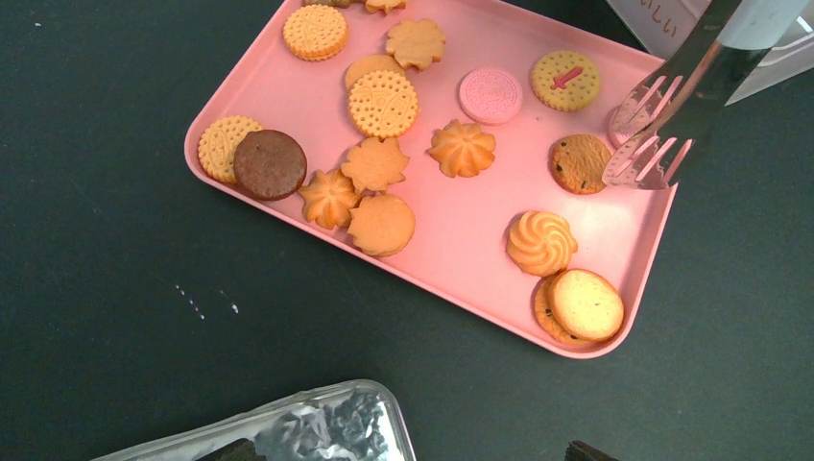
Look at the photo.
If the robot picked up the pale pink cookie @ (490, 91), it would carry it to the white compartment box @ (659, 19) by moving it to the right in the frame.
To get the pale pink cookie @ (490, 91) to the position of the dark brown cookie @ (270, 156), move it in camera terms 0.14 m left, 0.05 m down and 0.03 m back.
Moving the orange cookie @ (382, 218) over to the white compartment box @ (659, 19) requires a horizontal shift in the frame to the right.
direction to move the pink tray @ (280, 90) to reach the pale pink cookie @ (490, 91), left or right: right
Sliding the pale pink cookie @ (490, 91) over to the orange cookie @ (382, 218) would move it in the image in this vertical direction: down.
